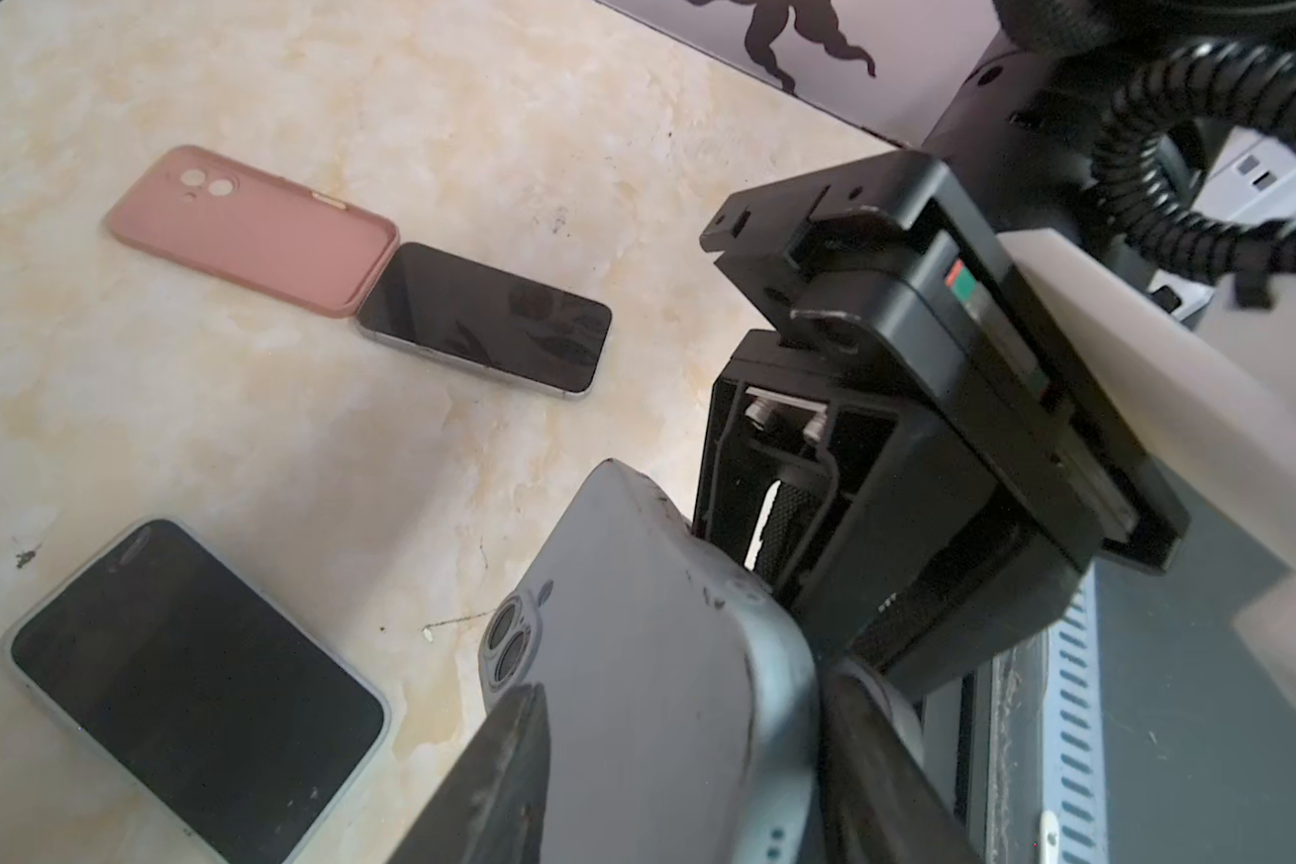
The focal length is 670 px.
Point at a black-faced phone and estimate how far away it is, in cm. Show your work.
Position in the image: (446, 307)
Opposite edges: (377, 284), (600, 355)
Apparent span = √((600 - 377)² + (355 - 284)²) = 234 px
True span ≈ 14.5 cm
Distance = focal length × true span / apparent span = 670 × 14.5 / 234 = 41.5 cm
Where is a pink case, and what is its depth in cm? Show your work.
Position in the image: (208, 212)
Opposite edges: (134, 185), (378, 276)
Apparent span = √((378 - 134)² + (276 - 185)²) = 260 px
True span ≈ 15.7 cm
Distance = focal length × true span / apparent span = 670 × 15.7 / 260 = 40.5 cm
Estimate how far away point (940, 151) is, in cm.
14.4
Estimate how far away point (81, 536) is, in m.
0.311
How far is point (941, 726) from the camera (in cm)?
36.4
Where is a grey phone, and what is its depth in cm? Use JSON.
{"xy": [683, 744], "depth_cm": 9.5}
